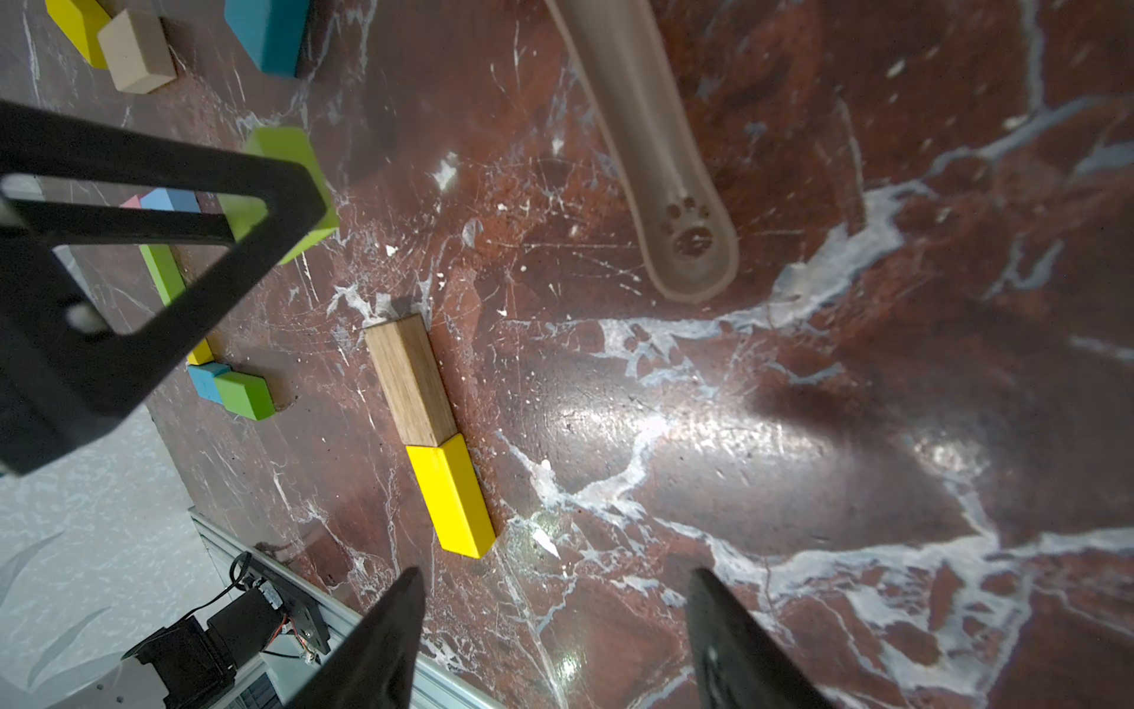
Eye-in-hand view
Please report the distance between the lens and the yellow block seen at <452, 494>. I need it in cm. 20.0 cm or so.
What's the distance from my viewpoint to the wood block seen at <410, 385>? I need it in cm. It's roughly 18.9 cm from the lens.
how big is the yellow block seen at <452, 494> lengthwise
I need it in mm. That's around 60 mm.
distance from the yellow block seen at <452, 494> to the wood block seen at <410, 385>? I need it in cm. Looks like 5.6 cm.
